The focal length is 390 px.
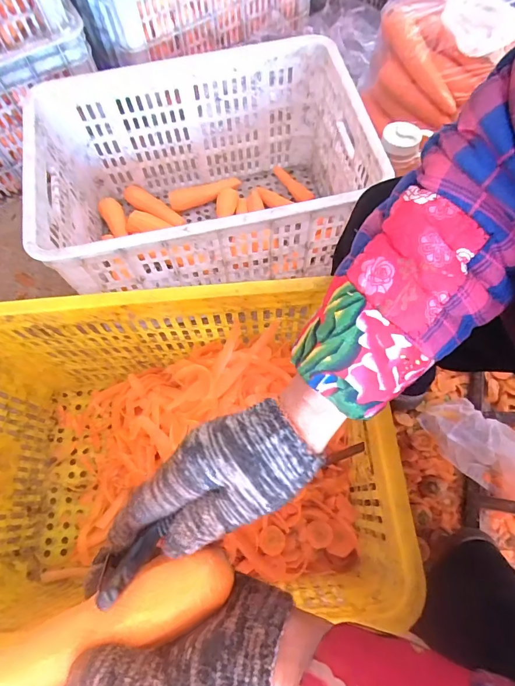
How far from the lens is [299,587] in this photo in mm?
474

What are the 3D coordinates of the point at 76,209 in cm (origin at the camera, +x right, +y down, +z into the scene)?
(-33.0, -24.4, 71.2)

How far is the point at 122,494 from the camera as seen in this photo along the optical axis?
63.3cm

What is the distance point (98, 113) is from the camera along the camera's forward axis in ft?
2.274

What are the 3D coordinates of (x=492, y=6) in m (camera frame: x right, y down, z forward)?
(0.410, -0.587, 0.680)

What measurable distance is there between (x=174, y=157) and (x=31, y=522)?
0.726 metres

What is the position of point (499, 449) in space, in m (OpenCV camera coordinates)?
(0.364, 0.160, 0.586)

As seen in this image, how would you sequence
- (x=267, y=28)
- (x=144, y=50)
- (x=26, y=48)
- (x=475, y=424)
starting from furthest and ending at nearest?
(x=267, y=28)
(x=144, y=50)
(x=26, y=48)
(x=475, y=424)

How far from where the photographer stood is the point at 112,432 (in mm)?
687

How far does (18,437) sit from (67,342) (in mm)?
187

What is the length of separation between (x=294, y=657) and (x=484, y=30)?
906mm

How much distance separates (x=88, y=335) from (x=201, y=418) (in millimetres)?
194

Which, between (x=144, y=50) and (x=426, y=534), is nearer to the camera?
(x=426, y=534)

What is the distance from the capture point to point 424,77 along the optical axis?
2.283ft

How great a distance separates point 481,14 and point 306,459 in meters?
0.854

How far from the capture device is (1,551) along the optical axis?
0.550 meters

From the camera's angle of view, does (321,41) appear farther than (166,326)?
Yes

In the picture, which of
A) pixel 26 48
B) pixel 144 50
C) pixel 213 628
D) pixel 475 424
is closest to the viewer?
pixel 213 628

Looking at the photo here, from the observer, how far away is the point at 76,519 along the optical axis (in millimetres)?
642

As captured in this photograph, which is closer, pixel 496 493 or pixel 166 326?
pixel 166 326

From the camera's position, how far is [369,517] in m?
0.465

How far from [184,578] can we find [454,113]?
855 mm

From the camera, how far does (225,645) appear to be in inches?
8.24
